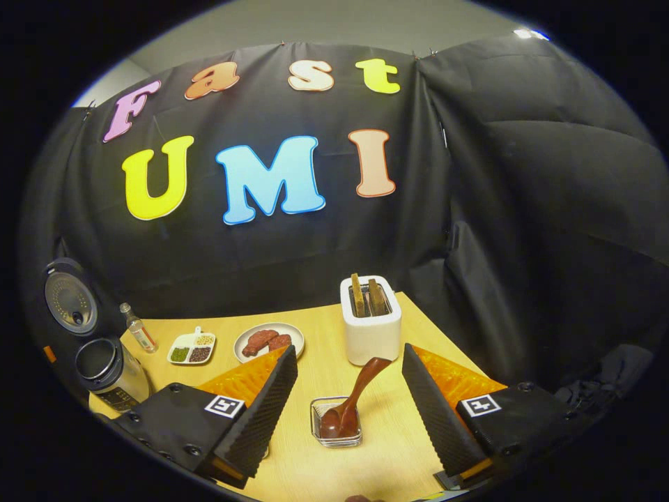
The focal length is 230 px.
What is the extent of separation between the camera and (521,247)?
0.560 meters

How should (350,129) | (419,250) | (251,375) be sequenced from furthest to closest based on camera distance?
(419,250)
(350,129)
(251,375)

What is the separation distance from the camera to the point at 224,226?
67.9 cm

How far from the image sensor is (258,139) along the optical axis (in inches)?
25.40

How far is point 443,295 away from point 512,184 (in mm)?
599

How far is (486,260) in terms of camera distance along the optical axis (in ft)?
2.347

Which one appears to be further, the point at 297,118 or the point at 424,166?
the point at 424,166

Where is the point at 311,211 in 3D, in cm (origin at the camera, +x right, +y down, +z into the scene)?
(-8.0, -15.5, 76.1)

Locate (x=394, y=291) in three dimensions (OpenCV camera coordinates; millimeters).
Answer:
(263, 199, 936)

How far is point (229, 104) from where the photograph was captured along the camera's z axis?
0.571 metres

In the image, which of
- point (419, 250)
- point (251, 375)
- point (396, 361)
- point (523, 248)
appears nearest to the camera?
point (251, 375)

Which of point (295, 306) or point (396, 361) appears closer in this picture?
point (396, 361)

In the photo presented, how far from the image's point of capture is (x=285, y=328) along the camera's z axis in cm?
59.9

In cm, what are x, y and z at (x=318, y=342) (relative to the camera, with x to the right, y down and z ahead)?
(-4.7, 27.7, 54.9)

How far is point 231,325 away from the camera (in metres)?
0.640

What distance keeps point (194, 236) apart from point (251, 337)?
1.381 ft

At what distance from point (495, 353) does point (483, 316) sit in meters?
0.181

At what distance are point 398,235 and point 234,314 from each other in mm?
742

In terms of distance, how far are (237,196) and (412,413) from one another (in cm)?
80.8

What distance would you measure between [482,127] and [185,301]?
53.74 inches

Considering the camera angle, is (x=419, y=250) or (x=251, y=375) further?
(x=419, y=250)

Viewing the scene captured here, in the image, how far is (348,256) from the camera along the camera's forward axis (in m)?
0.837

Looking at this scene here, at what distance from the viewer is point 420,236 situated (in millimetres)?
895
